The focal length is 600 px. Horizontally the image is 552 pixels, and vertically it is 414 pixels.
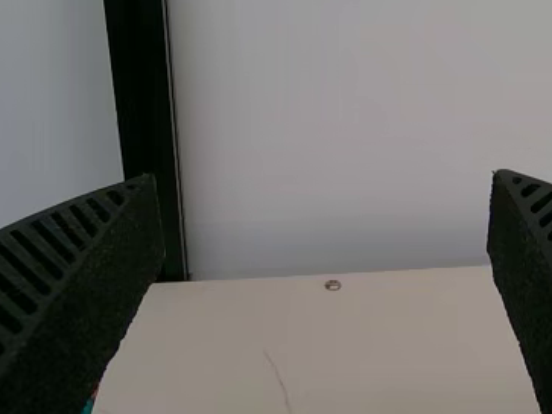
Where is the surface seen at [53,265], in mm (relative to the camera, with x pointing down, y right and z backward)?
(10, -37, -106)

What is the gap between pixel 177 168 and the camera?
1.718 feet

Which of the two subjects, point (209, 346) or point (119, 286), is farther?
point (209, 346)

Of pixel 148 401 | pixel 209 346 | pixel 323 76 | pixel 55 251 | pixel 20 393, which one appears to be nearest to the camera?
pixel 20 393

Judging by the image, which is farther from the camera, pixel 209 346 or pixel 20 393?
pixel 209 346

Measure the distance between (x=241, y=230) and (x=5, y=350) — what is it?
0.48 meters

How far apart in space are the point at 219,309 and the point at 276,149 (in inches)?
5.81

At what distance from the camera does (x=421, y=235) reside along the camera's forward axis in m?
0.58

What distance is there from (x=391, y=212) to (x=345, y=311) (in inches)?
4.76

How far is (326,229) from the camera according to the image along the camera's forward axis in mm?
572

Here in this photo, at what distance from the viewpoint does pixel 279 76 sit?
1.676ft

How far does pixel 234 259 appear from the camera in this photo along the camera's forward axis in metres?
0.58

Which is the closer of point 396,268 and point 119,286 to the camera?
point 119,286

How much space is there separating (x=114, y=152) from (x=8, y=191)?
9.9 cm

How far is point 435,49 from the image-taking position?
0.50 m

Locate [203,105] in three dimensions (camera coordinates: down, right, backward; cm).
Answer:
(-8.7, -6.1, -52.1)

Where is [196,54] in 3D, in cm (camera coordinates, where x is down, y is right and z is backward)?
(-12.7, -6.4, -50.3)

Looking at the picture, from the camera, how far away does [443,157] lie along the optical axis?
543 mm

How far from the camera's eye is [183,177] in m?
0.55

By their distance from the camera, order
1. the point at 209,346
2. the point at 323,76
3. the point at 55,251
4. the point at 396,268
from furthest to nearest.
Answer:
the point at 396,268 → the point at 323,76 → the point at 209,346 → the point at 55,251

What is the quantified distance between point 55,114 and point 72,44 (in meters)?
0.06

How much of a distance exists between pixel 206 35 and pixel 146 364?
26.1 cm

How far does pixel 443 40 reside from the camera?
497mm
